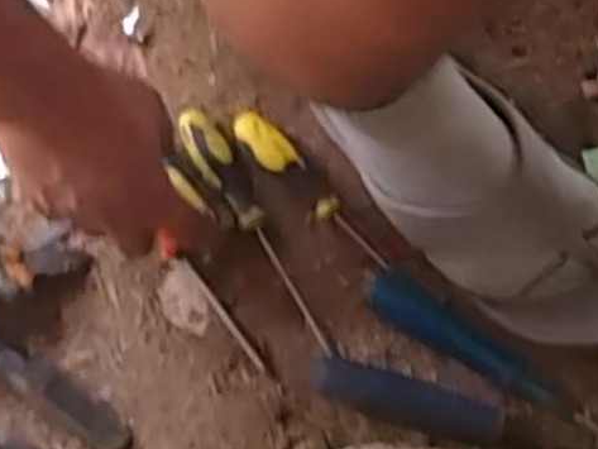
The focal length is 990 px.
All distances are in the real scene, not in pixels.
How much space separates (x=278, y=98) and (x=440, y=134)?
14.6 centimetres

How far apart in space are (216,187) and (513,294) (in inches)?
7.69

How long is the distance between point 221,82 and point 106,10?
0.091 metres

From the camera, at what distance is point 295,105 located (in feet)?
2.127

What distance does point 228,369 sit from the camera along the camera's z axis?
612 mm

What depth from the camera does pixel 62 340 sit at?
619 millimetres

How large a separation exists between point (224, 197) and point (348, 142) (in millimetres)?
88

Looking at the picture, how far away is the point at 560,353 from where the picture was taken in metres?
0.599

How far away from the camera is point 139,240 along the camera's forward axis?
57.4 centimetres

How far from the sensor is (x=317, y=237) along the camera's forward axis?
0.630m

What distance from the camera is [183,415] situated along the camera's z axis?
1.983 ft

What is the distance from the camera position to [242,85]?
0.652 meters

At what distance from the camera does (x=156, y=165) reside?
0.550 meters

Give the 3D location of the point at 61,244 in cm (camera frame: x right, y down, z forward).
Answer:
(-14.6, 1.3, 63.7)

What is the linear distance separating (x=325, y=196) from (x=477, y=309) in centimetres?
11.9

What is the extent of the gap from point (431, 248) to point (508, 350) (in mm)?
79

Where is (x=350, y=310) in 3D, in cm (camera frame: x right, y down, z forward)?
(3.3, 5.4, 62.0)

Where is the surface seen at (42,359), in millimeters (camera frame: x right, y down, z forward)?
(-153, 81, 614)
